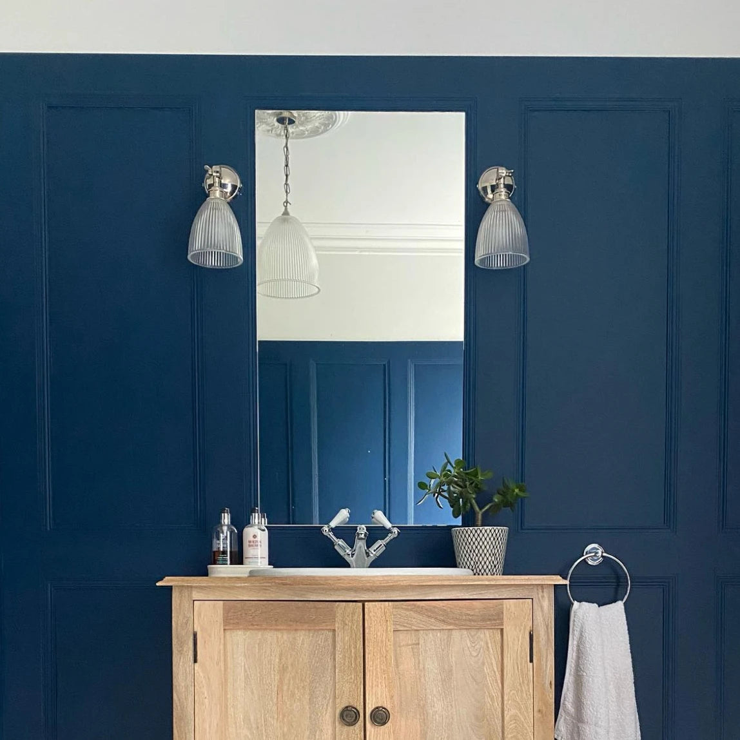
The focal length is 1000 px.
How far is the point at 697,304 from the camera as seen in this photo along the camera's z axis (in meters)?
2.60

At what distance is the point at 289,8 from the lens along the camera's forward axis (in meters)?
2.64

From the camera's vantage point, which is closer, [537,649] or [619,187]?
[537,649]

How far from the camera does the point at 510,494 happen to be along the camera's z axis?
2.43 metres

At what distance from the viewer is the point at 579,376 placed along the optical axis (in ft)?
8.47

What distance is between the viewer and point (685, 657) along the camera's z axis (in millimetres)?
2521

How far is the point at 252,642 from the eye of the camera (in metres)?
2.12

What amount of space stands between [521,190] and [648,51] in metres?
0.51

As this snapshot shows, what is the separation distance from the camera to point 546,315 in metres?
2.59

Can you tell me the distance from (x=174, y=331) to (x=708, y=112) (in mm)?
1512

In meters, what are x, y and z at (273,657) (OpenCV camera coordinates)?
(-0.20, 0.61, 2.11)

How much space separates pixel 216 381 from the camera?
2.55 m

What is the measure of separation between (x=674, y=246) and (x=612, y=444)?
542 millimetres

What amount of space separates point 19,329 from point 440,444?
1.11 m

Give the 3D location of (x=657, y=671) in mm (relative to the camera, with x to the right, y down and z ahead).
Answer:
(726, 761, 2520)

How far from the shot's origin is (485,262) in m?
2.53

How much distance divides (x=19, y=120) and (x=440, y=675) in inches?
68.4

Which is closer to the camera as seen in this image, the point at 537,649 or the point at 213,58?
the point at 537,649

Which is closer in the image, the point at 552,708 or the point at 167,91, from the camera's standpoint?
the point at 552,708

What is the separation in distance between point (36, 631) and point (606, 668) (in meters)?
1.40

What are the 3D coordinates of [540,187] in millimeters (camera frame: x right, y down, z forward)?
(446, -478, 2615)
